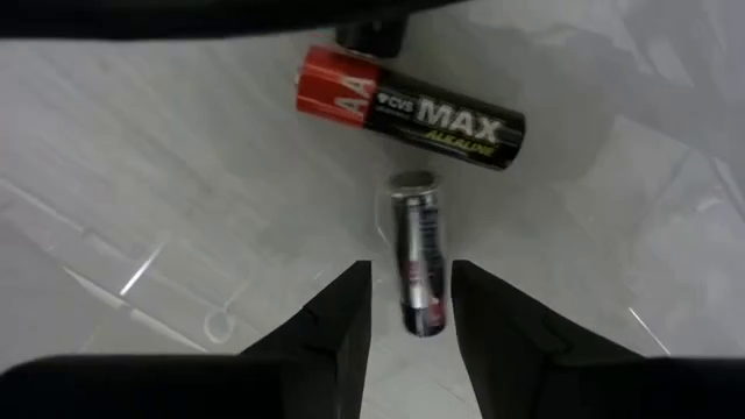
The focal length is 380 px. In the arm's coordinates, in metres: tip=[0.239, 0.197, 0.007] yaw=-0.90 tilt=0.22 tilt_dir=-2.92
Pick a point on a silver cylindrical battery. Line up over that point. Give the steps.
Silver cylindrical battery: pixel (417, 226)
Going straight down, the gripper lands at: (410, 278)
Offset right in the image ≈ 0.001 m
Offset up in the image ≈ 0.024 m
Image right, in the arm's axes = (cos(yaw), sin(yaw)) = (cos(-0.90), sin(-0.90)) = (0.622, -0.783)
Image up, in the arm's axes = (-sin(yaw), cos(yaw)) = (0.783, 0.622)
Move = offset right · image right + offset up · image up = 0.001 · (0.622, -0.783) + 0.024 · (0.783, 0.622) = (0.019, 0.014) m
Goal = tip + move = (0.239, 0.197) + (0.019, 0.014) = (0.258, 0.211) m
Length of the move = √(0.019² + 0.014²) = 0.024 m
Lined up before the move (within 0.02 m)? 0.024 ≥ 0.02, so no
